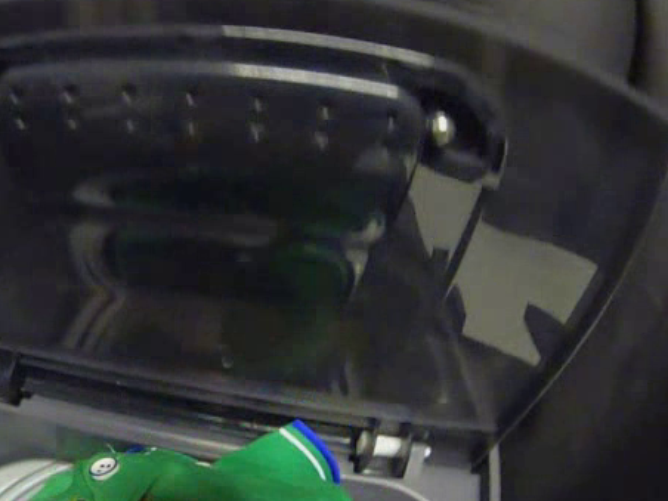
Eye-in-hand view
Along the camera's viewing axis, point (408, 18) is 13.1 cm out.
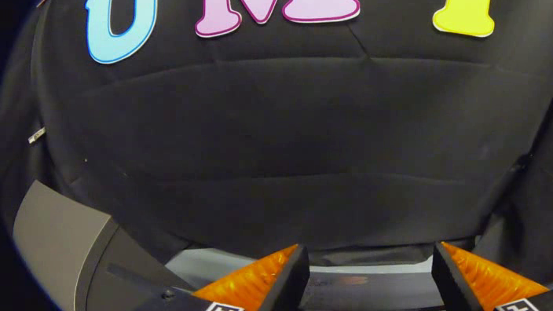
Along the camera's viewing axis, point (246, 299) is 9.8 cm out.
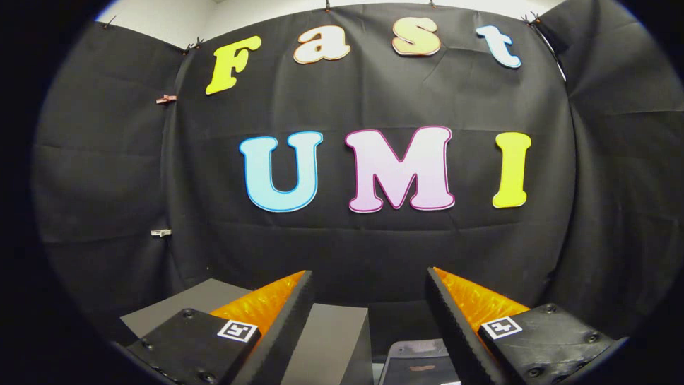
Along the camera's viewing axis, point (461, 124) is 69.3 cm out.
